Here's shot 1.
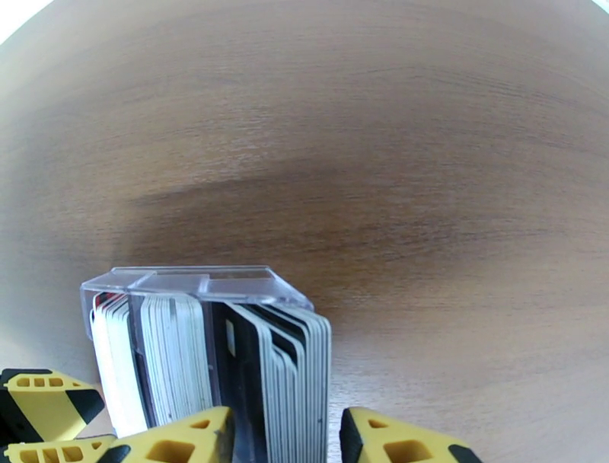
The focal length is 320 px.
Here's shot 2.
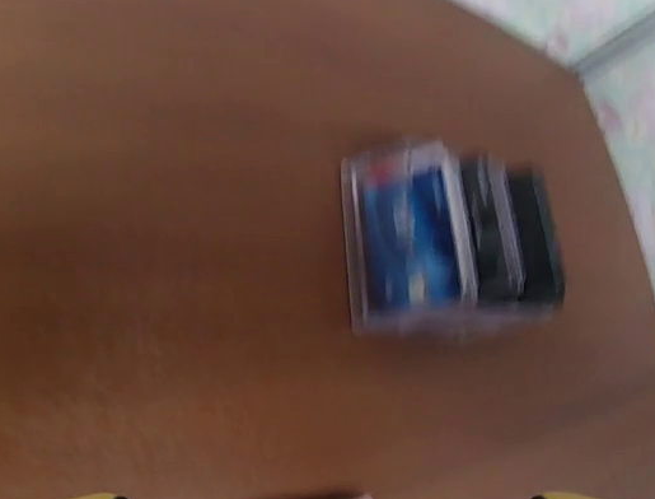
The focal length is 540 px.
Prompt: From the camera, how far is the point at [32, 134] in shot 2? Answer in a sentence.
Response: It's about 23.0 centimeters away.

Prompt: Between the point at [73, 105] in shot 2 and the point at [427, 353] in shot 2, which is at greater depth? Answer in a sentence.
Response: The point at [427, 353] in shot 2, it's more distant.

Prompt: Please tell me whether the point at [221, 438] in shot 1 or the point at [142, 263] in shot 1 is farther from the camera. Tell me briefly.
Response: Probably the point at [142, 263] in shot 1.

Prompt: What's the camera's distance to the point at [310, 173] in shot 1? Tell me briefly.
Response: 14.8 centimeters from the camera.

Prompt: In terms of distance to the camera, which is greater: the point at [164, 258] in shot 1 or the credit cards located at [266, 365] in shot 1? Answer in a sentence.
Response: I'd go with the point at [164, 258] in shot 1.

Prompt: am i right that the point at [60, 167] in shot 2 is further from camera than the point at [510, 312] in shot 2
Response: No.

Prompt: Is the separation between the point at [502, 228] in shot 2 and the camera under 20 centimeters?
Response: No.

